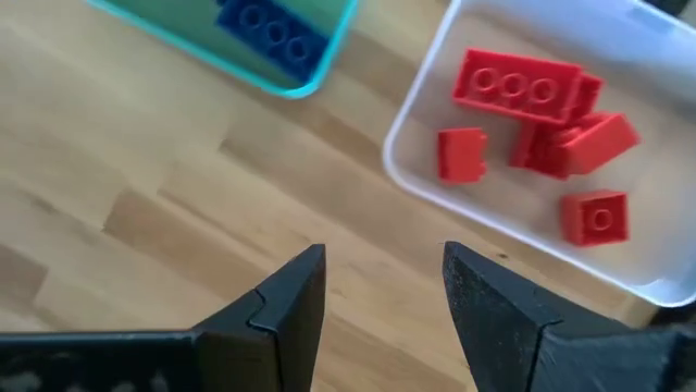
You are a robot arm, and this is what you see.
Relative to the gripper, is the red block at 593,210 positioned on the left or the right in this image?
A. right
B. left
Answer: A. right
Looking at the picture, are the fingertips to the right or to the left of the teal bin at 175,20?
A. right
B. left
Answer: A. right
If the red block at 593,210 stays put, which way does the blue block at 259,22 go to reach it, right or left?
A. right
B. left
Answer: A. right
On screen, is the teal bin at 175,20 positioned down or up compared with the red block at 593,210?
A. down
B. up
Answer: B. up
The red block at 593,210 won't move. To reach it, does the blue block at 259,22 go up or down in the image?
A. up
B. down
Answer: B. down
